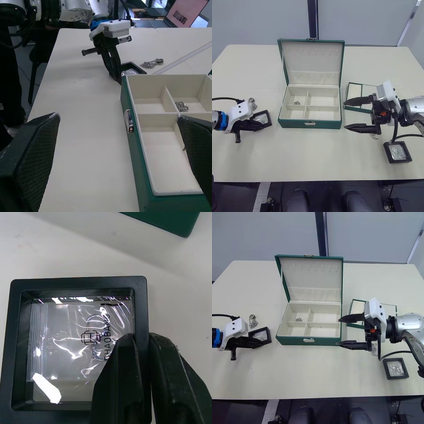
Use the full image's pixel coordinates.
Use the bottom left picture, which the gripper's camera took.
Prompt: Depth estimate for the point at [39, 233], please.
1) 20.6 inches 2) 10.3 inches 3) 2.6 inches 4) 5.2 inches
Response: 4) 5.2 inches

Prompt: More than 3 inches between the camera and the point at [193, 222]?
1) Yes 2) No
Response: 1) Yes

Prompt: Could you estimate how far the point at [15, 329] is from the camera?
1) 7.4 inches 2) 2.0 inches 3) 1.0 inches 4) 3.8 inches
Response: 4) 3.8 inches

